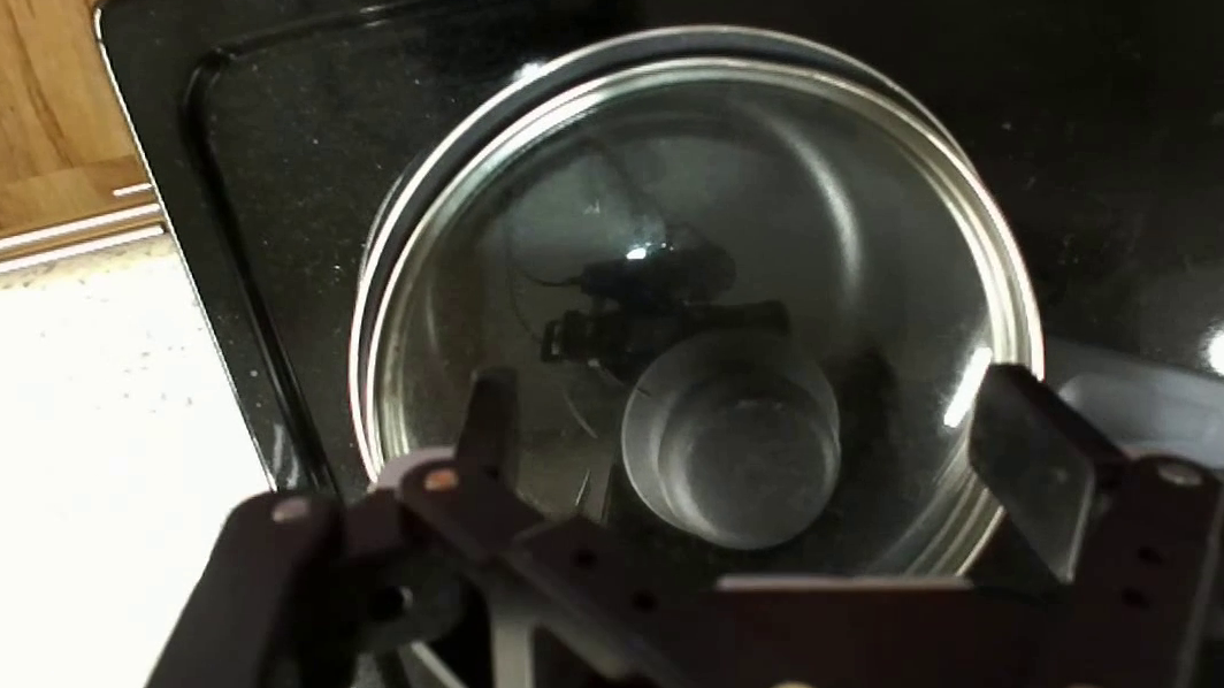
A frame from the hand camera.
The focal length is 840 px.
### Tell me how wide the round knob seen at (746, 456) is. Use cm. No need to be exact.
It's about 5 cm across.

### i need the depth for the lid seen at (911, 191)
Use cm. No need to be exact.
26 cm from the camera.

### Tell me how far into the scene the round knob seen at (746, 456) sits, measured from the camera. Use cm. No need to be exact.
Estimated at 19 cm.

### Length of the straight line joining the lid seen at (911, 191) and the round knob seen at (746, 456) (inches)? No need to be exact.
Roughly 4 in.

